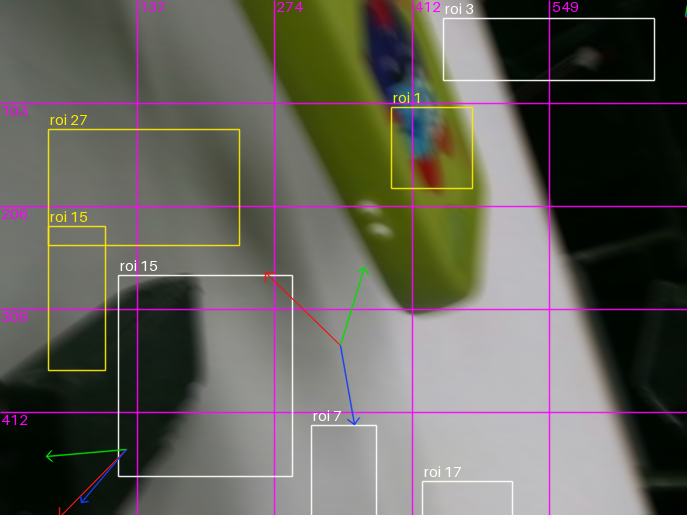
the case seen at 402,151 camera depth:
83 millimetres
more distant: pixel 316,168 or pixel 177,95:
pixel 316,168
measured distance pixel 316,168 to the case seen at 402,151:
103 millimetres
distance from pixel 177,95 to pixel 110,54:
20 millimetres
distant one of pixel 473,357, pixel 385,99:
pixel 473,357
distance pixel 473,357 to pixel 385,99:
175 millimetres
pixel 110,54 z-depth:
132 millimetres
